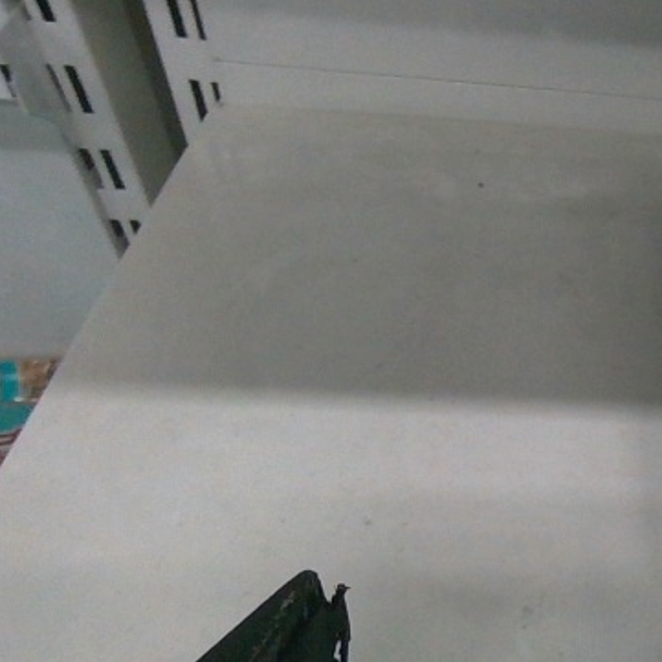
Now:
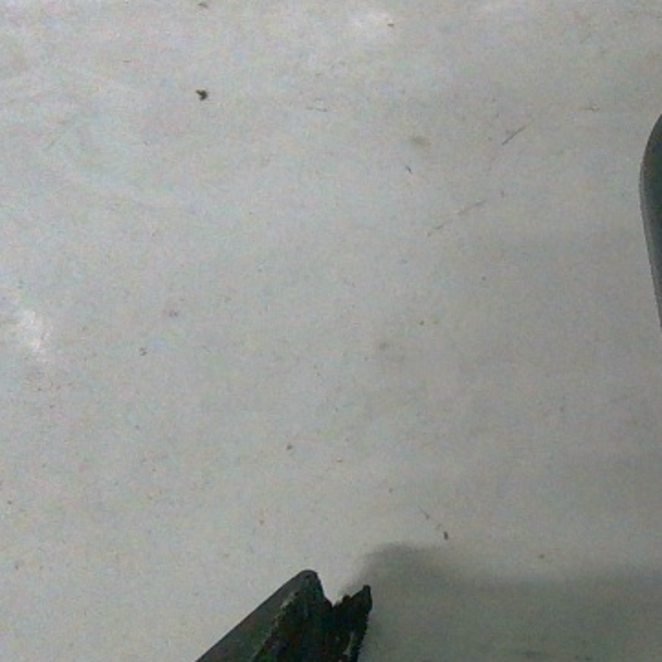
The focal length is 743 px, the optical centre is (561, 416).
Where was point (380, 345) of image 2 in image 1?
[561, 275]
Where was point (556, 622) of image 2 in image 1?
[625, 354]
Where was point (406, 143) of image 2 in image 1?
[567, 212]
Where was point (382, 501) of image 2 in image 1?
[563, 318]
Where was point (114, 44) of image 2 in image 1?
[439, 162]
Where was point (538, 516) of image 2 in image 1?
[620, 328]
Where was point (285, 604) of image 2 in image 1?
on the gripper
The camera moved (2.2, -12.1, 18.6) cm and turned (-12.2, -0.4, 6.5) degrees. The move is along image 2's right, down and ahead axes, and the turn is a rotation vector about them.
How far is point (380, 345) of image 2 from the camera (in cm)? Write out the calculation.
Same point in image 1: (561, 275)
Lens distortion: small
Corrected for the turn = (561, 275) rotated by (12.2, 0.4, -6.5) degrees = (540, 103)
Shift in y = 103 - 345 = -242 px
Pixels from centre = 103 - 416 = -313 px
Depth = (focal length · move down - pixels from centre · move ahead) / shift = (743 · (-12.1) - (-313) · 18.6) / (-242) = (-8990.3 - (-5821.8)) / (-242) = -3168.5 / (-242) = 13.1 cm
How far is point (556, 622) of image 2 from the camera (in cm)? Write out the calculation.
Same point in image 1: (625, 354)
Lens distortion: small
Corrected for the turn = (625, 354) rotated by (12.2, 0.4, -6.5) degrees = (616, 182)
Shift in y = 182 - 622 = -440 px
Pixels from centre = 182 - 416 = -234 px
Depth = (focal length · move down - pixels from centre · move ahead) / shift = (743 · (-12.1) - (-234) · 18.6) / (-440) = (-8990.3 - (-4352.4)) / (-440) = -4637.9 / (-440) = 10.5 cm
